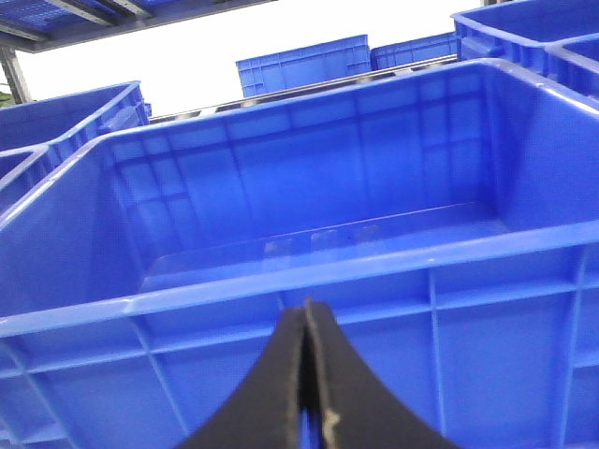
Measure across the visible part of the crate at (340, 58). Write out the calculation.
True size: about 38.3 cm
Edges: (240, 79), (369, 52)
Apparent size = sqrt((369 - 240)^2 + (79 - 52)^2) = 132 px
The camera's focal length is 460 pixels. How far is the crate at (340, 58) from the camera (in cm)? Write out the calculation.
Distance from the camera = focal length * true size / apparent size = 460 * 38.3 / 132 = 133.5 cm
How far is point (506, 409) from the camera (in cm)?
24.4
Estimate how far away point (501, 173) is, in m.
0.452
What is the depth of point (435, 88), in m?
0.457
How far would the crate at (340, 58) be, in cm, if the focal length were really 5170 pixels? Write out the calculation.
Distance from the camera = focal length * true size / apparent size = 5170 * 38.3 / 132 = 1500.1 cm
